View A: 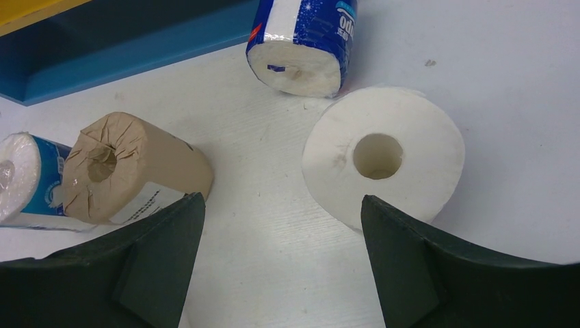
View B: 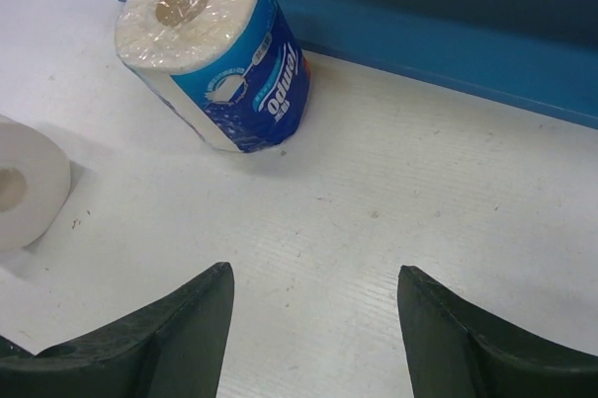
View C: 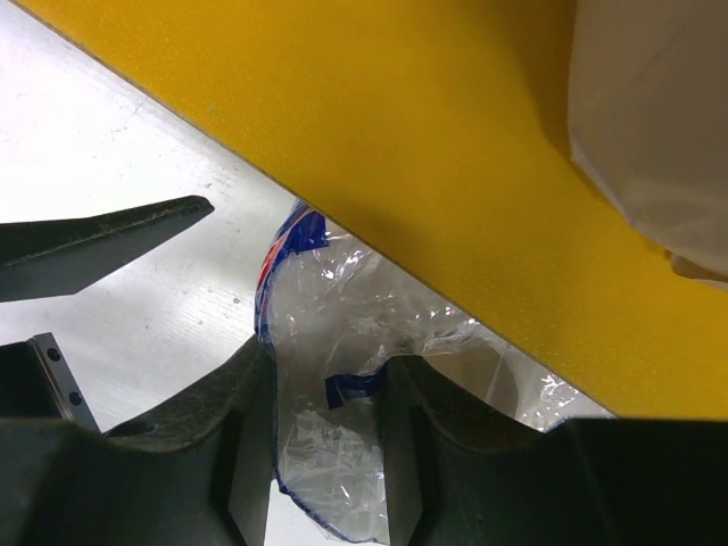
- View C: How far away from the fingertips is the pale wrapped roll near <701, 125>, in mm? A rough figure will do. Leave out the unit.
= 106
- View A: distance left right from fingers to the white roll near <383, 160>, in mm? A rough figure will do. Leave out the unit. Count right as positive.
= 86
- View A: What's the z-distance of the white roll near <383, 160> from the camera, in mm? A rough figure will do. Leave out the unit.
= 257
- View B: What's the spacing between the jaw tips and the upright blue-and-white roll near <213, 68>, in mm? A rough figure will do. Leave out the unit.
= 170
